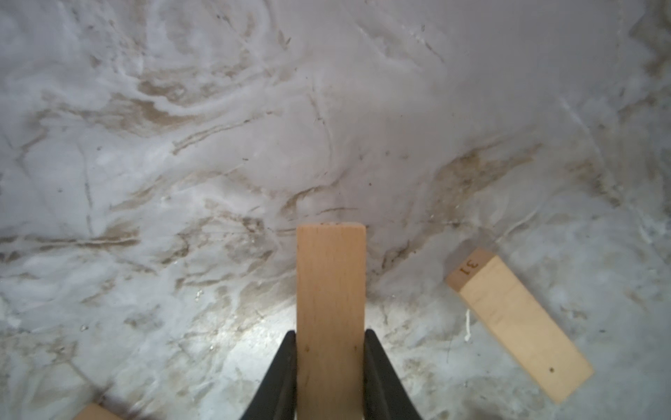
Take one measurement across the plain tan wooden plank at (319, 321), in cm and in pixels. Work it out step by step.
Physical size ≈ 2.4 cm
Edge pixels: (296, 321), (364, 321)
Apparent size = 364 − 296 = 68 px
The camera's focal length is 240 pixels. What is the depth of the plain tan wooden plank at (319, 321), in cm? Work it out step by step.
Depth = focal length × physical size ÷ apparent size = 240 × 2.4 ÷ 68 = 8.5 cm
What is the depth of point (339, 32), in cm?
11.6
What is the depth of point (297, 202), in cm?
12.2
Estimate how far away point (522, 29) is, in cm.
11.7
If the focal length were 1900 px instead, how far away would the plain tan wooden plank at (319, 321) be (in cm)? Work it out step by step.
Depth = focal length × physical size ÷ apparent size = 1900 × 2.4 ÷ 68 = 67.1 cm
